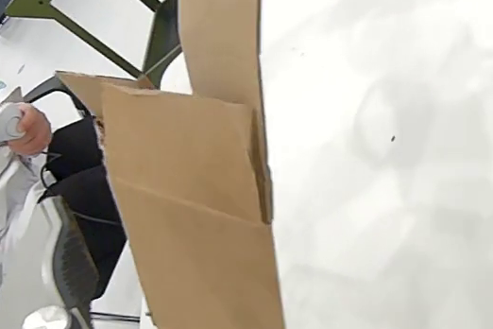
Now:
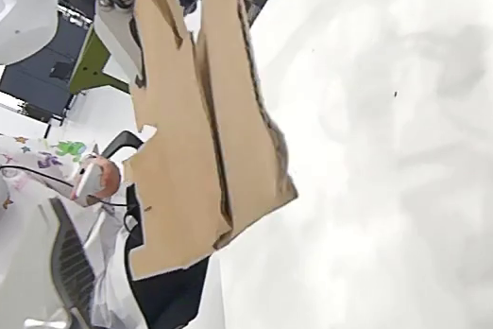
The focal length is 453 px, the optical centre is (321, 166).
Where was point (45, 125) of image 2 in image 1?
out of view
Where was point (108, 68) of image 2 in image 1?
out of view
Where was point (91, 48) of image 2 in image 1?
out of view
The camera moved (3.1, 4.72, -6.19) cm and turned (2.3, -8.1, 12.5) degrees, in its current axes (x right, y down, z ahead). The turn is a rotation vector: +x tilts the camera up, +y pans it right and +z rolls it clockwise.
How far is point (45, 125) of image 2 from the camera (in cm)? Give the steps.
In image 1: out of view, so can't triangulate
Depth by eye ≈ 441.4 cm
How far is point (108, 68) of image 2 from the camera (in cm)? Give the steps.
In image 1: out of view, so can't triangulate
Depth by eye ≈ 101.4 cm
